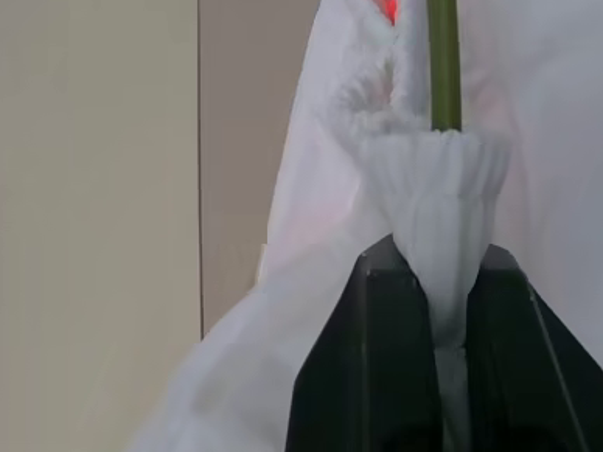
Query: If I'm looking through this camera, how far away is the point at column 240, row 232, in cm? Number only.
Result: 26.9
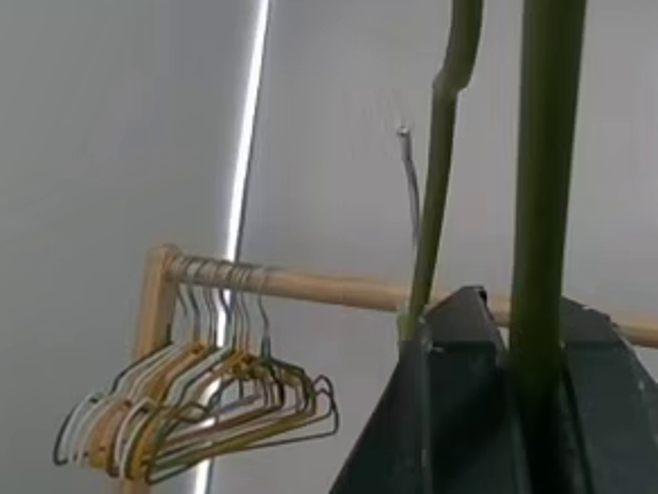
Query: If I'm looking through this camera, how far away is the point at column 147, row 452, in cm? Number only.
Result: 74.5
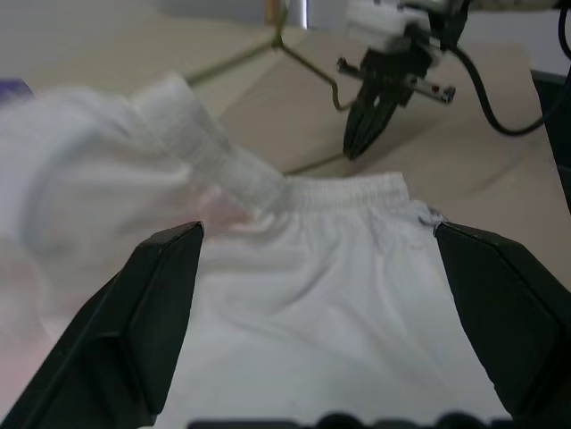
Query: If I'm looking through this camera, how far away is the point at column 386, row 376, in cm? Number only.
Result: 20.4
